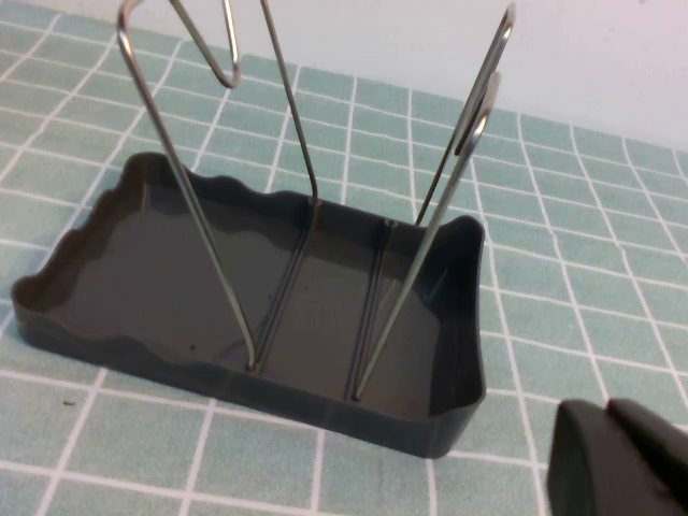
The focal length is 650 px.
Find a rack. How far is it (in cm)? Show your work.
Location: (128, 290)
Opposite edges: (96, 201), (482, 232)
Size in the image = √((482 - 96)² + (232 - 201)²) = 387 px
Actual size ≈ 22.3 cm
Depth = focal length · actual size / size in the image = 650 · 22.3 / 387 = 37.5 cm
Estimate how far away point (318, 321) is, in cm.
36.2
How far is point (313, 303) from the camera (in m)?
0.372
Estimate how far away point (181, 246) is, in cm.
38.0
